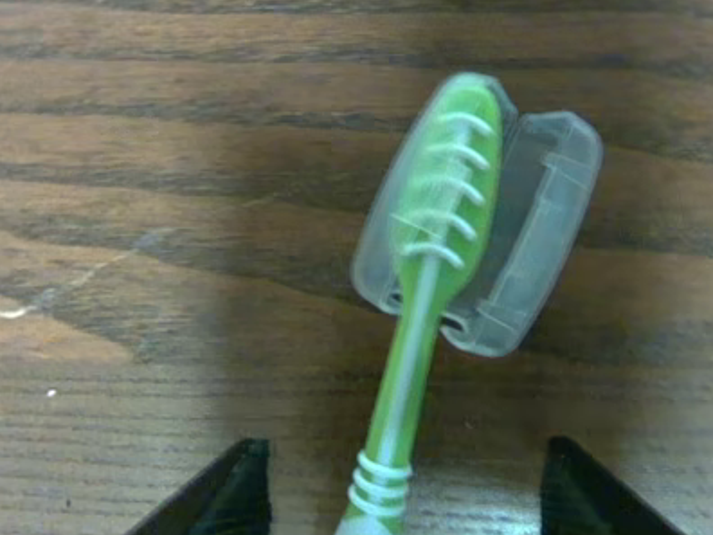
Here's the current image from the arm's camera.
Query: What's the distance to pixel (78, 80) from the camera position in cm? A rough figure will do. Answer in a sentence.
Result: Pixel (78, 80) sits about 11 centimetres away.
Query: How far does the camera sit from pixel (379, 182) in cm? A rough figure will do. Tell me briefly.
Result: Around 10 centimetres.
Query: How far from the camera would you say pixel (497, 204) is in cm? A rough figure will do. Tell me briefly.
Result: Around 9 centimetres.
